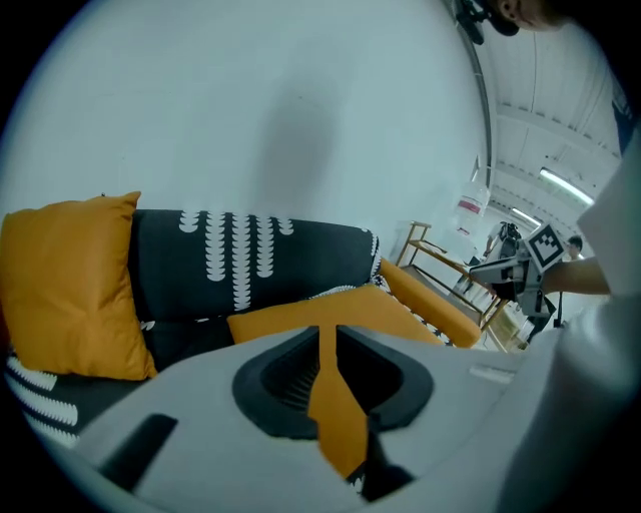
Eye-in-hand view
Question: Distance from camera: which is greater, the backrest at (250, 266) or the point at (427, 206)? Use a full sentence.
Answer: Of the backrest at (250, 266) and the point at (427, 206), the one with the larger depth is the point at (427, 206).

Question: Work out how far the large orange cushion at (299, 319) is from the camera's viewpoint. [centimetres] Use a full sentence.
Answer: Relative to the camera, the large orange cushion at (299, 319) sits at a depth of 35.7 centimetres.

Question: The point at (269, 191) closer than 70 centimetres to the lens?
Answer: Yes.

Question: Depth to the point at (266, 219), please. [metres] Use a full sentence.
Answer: Looking through the camera, the point at (266, 219) is about 0.419 metres away.

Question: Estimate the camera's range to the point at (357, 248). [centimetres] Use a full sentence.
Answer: Along the camera's viewing axis, the point at (357, 248) is 64.6 centimetres out.

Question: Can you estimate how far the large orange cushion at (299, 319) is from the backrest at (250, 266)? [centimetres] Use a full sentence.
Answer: Going straight from the backrest at (250, 266) to the large orange cushion at (299, 319) covers 19.5 centimetres.

